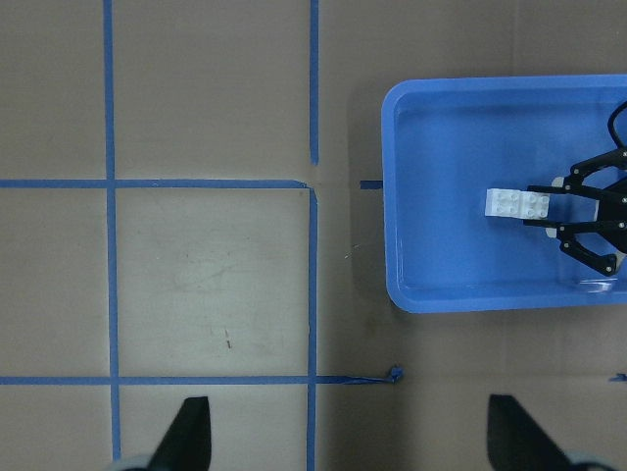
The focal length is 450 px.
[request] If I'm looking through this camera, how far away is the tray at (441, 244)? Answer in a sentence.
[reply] That's 54.9 cm.
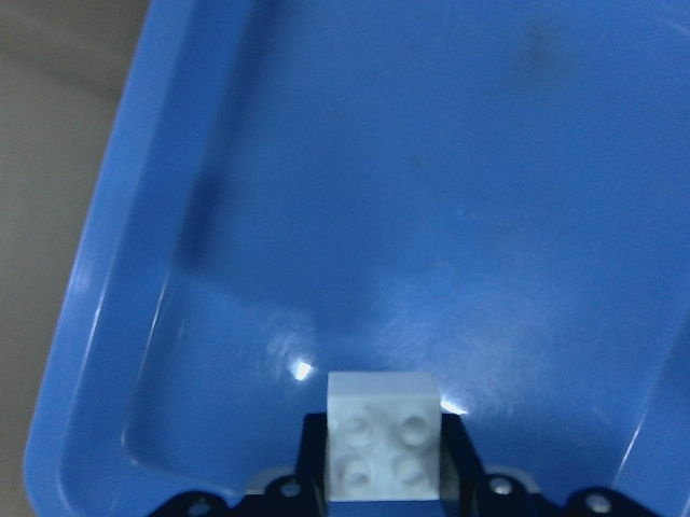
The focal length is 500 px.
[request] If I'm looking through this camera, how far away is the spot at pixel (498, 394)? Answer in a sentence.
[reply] That's 21.5 cm.
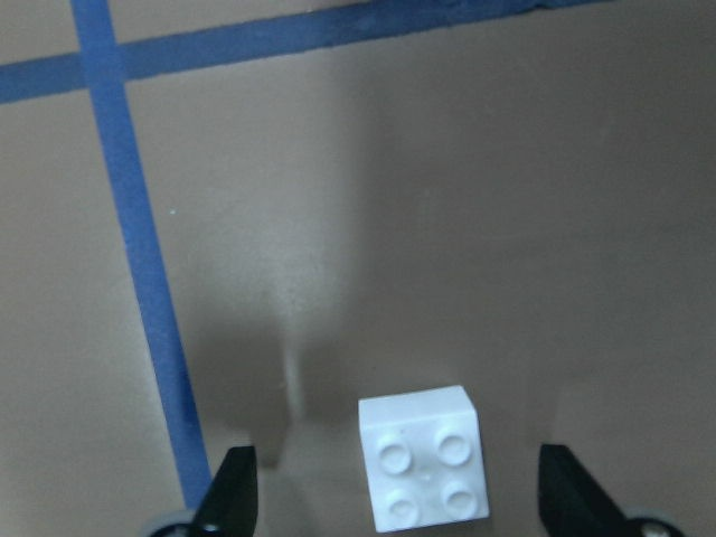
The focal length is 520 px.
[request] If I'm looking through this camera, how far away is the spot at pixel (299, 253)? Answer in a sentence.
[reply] That's 15.4 cm.
